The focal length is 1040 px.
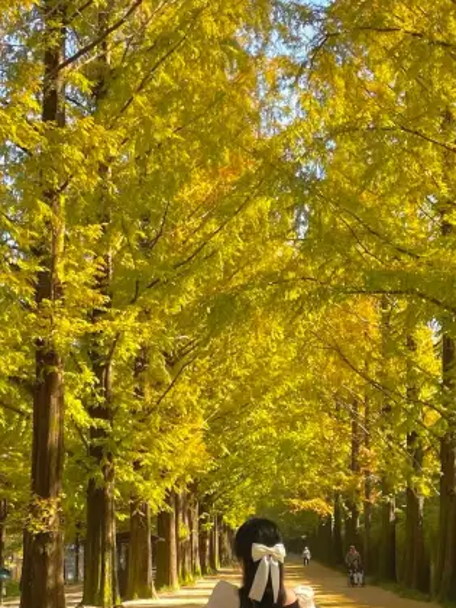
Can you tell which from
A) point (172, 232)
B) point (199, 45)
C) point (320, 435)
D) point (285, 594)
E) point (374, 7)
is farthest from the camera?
point (320, 435)

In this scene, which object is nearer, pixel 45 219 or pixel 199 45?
pixel 45 219

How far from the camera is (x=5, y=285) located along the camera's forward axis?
1155cm

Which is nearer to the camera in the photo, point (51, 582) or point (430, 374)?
point (51, 582)

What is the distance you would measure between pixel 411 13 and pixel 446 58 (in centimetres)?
86

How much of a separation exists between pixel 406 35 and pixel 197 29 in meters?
3.45

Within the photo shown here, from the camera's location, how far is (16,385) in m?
16.0

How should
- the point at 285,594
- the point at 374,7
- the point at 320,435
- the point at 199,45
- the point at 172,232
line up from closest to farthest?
the point at 285,594
the point at 374,7
the point at 199,45
the point at 172,232
the point at 320,435

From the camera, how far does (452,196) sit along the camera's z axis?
1230 centimetres

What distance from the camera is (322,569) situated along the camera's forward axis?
187 ft

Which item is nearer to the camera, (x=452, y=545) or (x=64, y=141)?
(x=64, y=141)

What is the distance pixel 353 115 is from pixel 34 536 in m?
7.37

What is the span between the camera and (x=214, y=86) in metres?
16.0

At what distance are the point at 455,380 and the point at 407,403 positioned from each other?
7.95 ft

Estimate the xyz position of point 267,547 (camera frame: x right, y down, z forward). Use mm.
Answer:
(139, 867, 3649)

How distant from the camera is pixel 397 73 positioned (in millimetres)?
12743

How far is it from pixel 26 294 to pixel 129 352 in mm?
3614

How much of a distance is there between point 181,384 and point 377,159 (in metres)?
10.7

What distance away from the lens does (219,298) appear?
1213 cm

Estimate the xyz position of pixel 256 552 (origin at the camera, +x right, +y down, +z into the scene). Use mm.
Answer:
(102, 878, 3629)

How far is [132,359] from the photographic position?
71.5ft

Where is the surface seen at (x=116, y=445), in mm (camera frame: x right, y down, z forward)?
(-2109, 2675, 19632)

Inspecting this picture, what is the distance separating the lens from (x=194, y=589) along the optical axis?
109 feet
